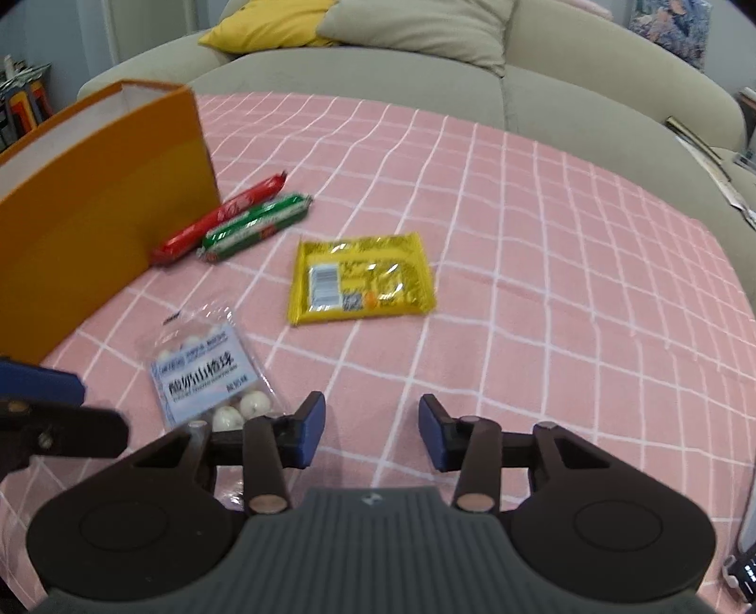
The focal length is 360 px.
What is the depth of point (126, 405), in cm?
16.1
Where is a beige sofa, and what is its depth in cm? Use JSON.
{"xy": [425, 80], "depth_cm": 50.1}
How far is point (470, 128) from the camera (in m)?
0.373
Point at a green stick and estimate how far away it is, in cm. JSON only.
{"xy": [257, 226], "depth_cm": 22.9}
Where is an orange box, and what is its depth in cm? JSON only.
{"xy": [94, 199], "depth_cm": 15.7}
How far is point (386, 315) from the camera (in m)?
0.204
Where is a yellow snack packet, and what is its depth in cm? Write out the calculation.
Pixel: (361, 280)
Edge pixels: (290, 284), (432, 272)
Span in pixels = sqrt((432 - 290)^2 + (284 - 272)^2) = 143 px
True span: about 8.6 cm
Depth = focal length * true span / span in pixels = 360 * 8.6 / 143 = 21.7 cm
